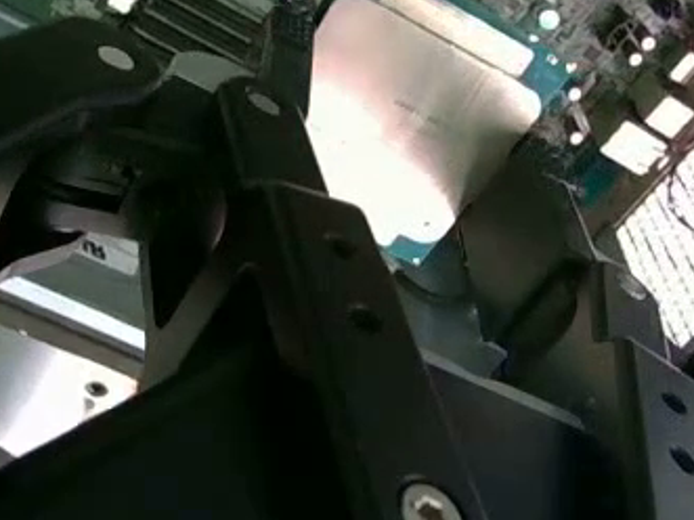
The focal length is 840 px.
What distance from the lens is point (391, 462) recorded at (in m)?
0.07

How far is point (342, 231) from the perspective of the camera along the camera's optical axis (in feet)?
0.29

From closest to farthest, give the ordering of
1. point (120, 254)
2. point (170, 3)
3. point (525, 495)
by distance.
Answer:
1. point (525, 495)
2. point (120, 254)
3. point (170, 3)

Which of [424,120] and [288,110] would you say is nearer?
[288,110]

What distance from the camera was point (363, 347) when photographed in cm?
7.6

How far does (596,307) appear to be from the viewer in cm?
11.4

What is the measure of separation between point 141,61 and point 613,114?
278 millimetres

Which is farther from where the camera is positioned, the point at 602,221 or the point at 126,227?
the point at 602,221

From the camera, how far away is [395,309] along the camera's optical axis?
8.3 centimetres

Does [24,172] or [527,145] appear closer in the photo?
[24,172]

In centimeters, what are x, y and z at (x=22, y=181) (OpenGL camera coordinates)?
(-3.8, 0.9, -9.7)

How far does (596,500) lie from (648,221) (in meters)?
0.28

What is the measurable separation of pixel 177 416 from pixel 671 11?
0.31m

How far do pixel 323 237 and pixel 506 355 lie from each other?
0.181 ft

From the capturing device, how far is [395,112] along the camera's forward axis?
14.6 cm

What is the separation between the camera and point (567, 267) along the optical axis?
0.415 ft

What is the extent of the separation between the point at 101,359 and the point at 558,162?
0.15m

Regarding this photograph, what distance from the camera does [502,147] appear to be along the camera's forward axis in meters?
0.15

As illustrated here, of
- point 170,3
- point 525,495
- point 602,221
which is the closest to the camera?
point 525,495

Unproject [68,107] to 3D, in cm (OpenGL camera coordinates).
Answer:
(-3.1, 1.7, -9.1)

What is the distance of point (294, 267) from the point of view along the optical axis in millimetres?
81

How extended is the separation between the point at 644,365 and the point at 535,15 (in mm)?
259

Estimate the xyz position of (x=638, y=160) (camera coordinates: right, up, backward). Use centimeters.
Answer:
(12.0, 4.1, -34.1)
